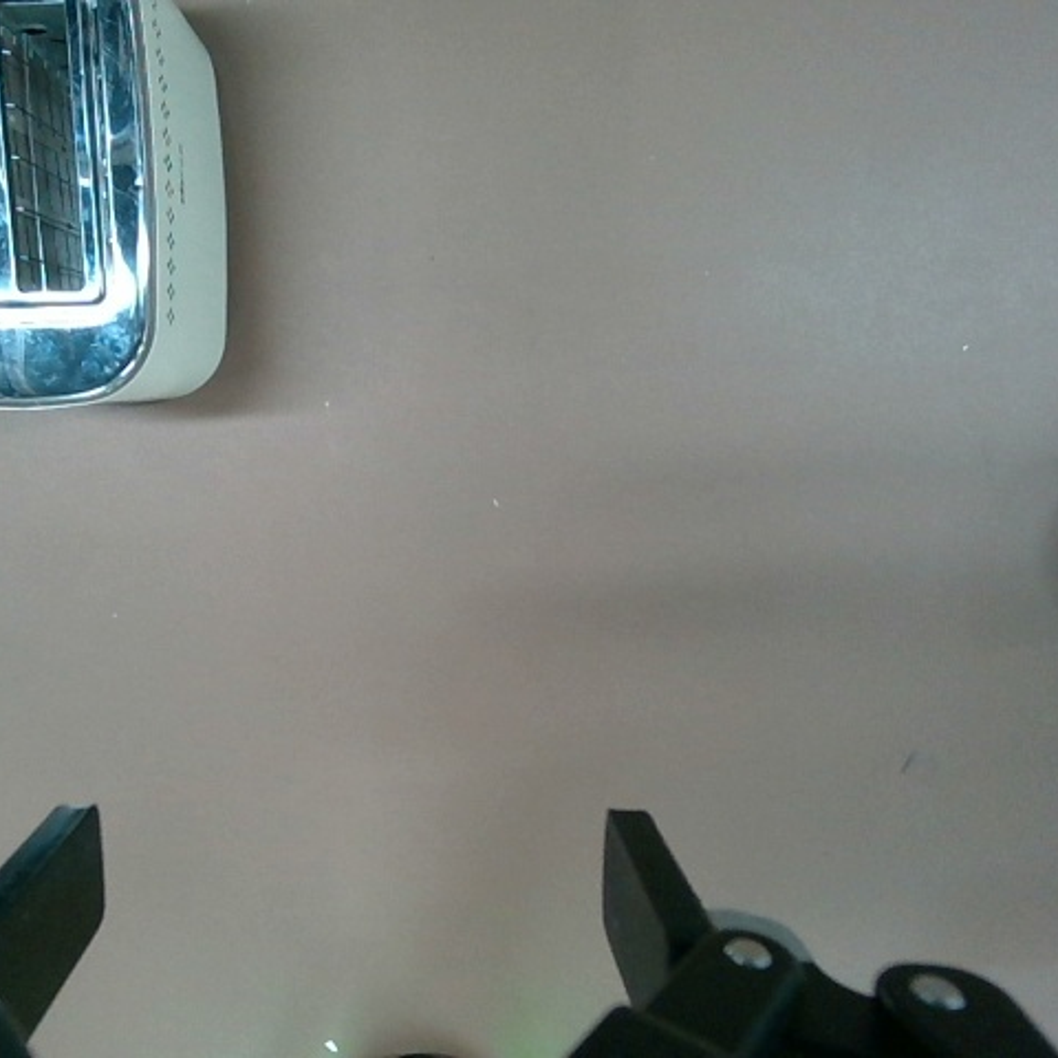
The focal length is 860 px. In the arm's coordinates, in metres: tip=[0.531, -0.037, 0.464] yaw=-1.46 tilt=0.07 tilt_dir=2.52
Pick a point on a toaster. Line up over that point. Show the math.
Toaster: at (34, 142)
Where the gripper would land: (420, 535)
Gap right in the picture ≈ -0.199 m
Gap up in the picture ≈ 0.236 m
Picture right, in the arm's axes = (cos(yaw), sin(yaw)) = (cos(-1.46), sin(-1.46)) = (0.111, -0.994)
Picture up, in the arm's axes = (-sin(yaw), cos(yaw)) = (0.994, 0.111)
Move = gap right × picture right + gap up × picture up = -0.199 × (0.111, -0.994) + 0.236 × (0.994, 0.111) = (0.212, 0.224) m
New position = tip + move = (0.531, -0.037) + (0.212, 0.224) = (0.743, 0.187) m
Distance to move = √(0.212² + 0.224²) = 0.308 m
Lined up before moving (within 0.02 m)? 0.308 ≥ 0.02, so no
